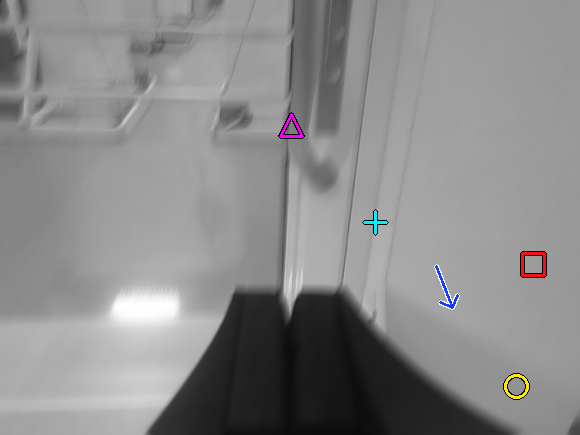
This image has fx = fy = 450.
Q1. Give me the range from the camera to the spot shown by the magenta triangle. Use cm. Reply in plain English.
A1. About 46.2 centimeters.

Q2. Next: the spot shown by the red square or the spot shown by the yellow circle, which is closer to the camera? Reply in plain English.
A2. That's the spot shown by the red square.

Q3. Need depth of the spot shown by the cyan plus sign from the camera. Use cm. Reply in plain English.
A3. Around 59.1 centimeters.

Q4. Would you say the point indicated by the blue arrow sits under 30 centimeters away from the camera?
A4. no

